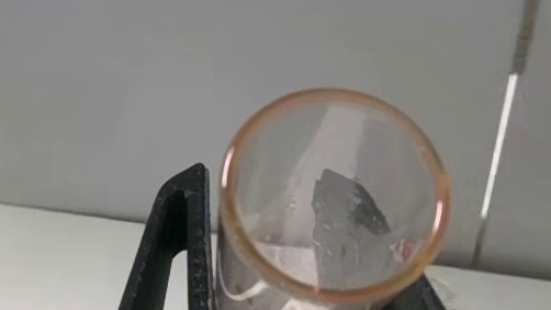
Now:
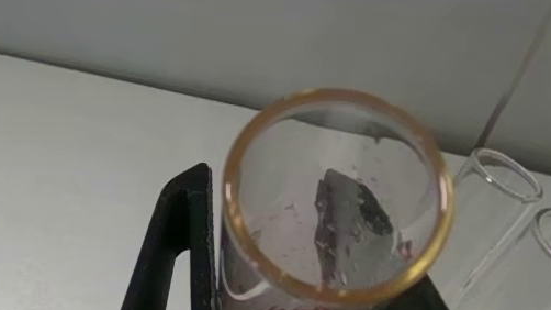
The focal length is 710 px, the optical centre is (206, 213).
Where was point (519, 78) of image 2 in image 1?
[489, 210]
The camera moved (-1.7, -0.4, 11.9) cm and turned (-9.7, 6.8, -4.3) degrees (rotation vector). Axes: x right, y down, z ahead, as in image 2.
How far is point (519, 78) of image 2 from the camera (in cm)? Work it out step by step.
In image 1: (489, 210)
Lens distortion: small
Corrected for the turn = (489, 210) rotated by (9.7, -6.8, 4.3) degrees = (402, 109)
Disparity in x = 402 - 519 = -117 px
Pixels from centre = 402 - 206 = 196 px
Depth = (focal length * move right - pixels from centre * move ahead) / disparity = (710 * (-1.7) - 196 * 11.9) / (-117) = (-1207 - 2332.4) / (-117) = -3539.4 / (-117) = 30.3 cm
